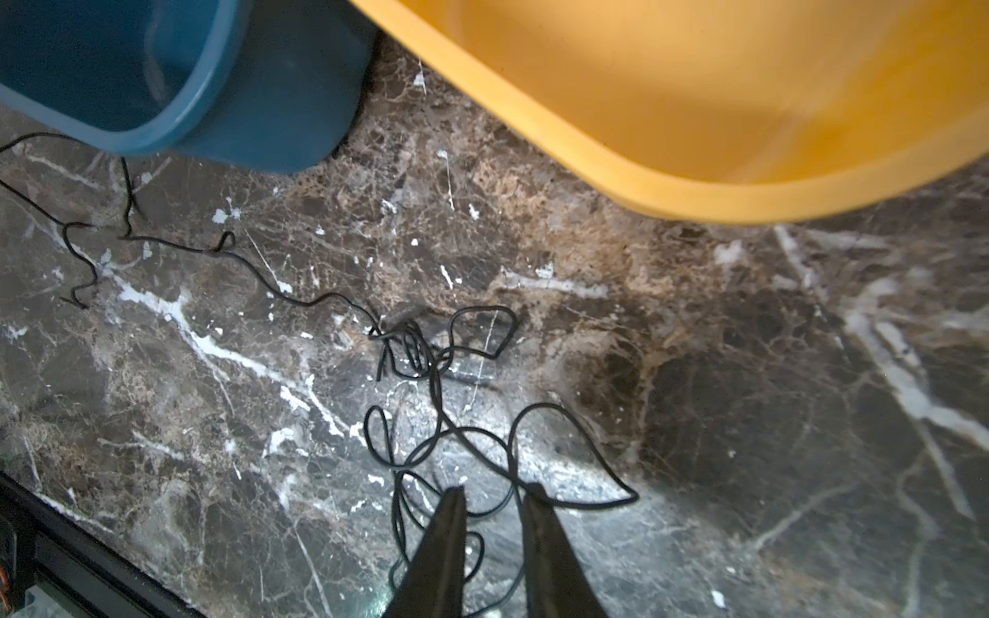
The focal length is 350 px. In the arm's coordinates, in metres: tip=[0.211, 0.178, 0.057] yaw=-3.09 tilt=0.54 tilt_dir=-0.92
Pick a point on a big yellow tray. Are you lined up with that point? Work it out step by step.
Big yellow tray: pixel (722, 110)
Going straight down, the gripper lands at: (528, 437)
Error right in the image ≈ 0.065 m
Error up in the image ≈ 0.109 m
Image right, in the arm's axes = (cos(yaw), sin(yaw)) = (cos(-3.09), sin(-3.09)) = (-0.999, -0.052)
Image up, in the arm's axes = (-sin(yaw), cos(yaw)) = (0.052, -0.999)
Move = error right × image right + error up × image up = 0.065 × (-0.999, -0.052) + 0.109 × (0.052, -0.999) = (-0.059, -0.112) m
New position = tip + move = (0.211, 0.178) + (-0.059, -0.112) = (0.152, 0.066) m
Length of the move = √((-0.059)² + (-0.112)²) = 0.127 m
Lined up (within 0.02 m)? 0.127 ≥ 0.02, so no
